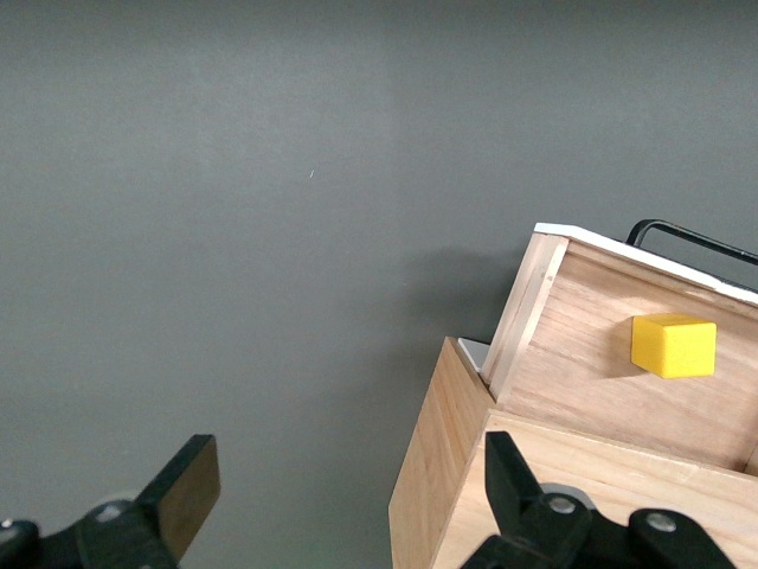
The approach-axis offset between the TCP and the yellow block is 0.241 metres.
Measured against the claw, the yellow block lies right.
